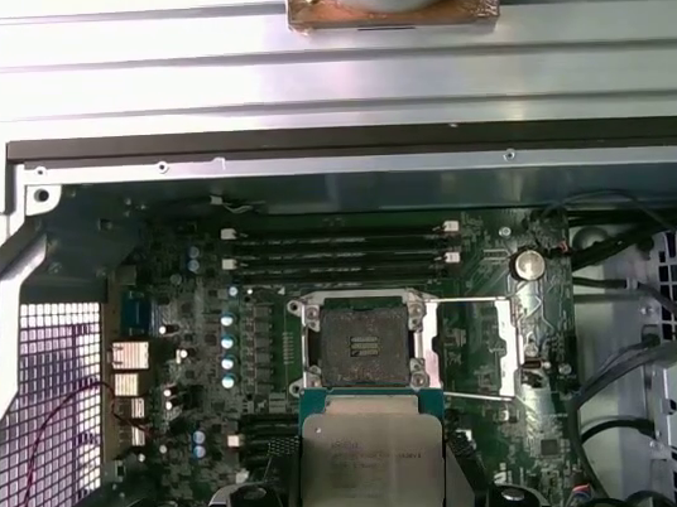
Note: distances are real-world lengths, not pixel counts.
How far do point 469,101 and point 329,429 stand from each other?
0.291 meters

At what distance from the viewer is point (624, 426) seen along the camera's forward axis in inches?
13.47

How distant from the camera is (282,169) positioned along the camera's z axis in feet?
0.653

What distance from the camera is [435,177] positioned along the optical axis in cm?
25.4

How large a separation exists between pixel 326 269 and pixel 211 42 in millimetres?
197

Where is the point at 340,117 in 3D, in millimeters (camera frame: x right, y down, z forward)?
(1, -101, 373)

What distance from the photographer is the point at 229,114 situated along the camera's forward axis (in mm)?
376

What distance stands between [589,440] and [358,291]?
0.192 meters

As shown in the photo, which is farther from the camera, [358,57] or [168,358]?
[358,57]

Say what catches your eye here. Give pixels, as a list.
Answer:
- wire lever (485, 395)
- cpu cover (507, 347)

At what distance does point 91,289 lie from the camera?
0.297 meters

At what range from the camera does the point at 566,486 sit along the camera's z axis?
1.073 ft

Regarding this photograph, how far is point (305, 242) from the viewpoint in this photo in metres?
0.344

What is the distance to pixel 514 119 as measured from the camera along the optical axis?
366 mm

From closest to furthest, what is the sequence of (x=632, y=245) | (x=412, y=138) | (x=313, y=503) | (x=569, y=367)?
(x=313, y=503) < (x=412, y=138) < (x=569, y=367) < (x=632, y=245)

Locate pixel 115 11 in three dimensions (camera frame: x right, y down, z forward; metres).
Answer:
(-0.170, -0.185, 0.383)

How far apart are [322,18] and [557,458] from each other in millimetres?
351
